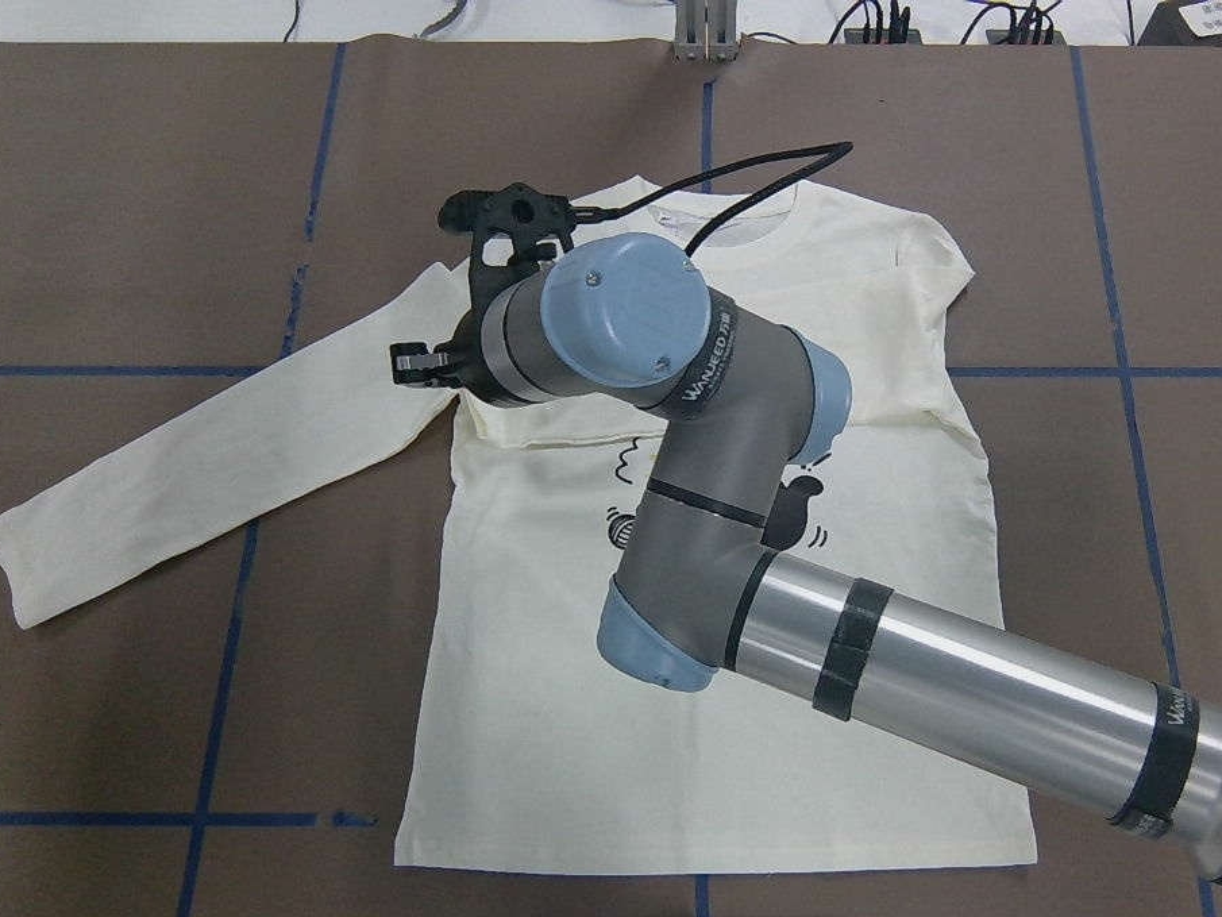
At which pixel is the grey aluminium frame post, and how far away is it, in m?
(706, 31), 0.989 m
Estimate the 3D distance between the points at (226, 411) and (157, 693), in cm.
25.9
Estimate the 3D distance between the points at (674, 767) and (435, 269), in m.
0.524
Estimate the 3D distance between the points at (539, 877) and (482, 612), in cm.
22.1
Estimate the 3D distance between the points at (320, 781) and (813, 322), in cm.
59.1
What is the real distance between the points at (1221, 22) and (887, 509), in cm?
74.6
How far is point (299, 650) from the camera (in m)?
0.800
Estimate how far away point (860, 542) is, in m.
0.839
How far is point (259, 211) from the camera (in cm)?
95.8
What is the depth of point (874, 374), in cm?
88.6
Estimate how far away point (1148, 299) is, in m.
0.933
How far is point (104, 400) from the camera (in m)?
0.883
